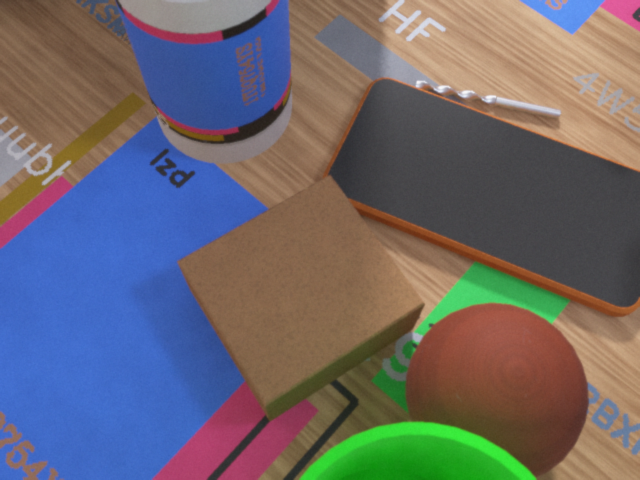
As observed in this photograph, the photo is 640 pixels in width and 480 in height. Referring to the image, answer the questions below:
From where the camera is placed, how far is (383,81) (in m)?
0.328

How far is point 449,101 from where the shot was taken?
32.4 cm

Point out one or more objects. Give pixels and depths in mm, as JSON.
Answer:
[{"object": "phone", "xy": [495, 194], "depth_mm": 306}]

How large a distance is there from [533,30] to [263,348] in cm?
21.6

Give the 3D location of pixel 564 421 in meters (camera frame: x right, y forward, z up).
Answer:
(0.077, 0.222, -0.057)

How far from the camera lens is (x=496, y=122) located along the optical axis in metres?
0.320

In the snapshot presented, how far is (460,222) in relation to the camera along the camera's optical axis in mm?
300

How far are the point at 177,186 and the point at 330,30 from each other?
11.1cm

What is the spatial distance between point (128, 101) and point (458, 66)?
15.8cm

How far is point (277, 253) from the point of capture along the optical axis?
26.4cm

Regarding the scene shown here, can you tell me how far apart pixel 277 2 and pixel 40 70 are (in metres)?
0.148

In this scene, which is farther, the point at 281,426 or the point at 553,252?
the point at 553,252

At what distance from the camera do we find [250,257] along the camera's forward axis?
0.264m

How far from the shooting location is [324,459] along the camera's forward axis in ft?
0.590

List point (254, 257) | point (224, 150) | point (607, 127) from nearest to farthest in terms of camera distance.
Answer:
point (254, 257)
point (224, 150)
point (607, 127)

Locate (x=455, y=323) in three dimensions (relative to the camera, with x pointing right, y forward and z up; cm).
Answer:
(4.6, 23.9, -2.8)

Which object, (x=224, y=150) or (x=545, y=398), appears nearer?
(x=545, y=398)

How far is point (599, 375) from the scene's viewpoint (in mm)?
283
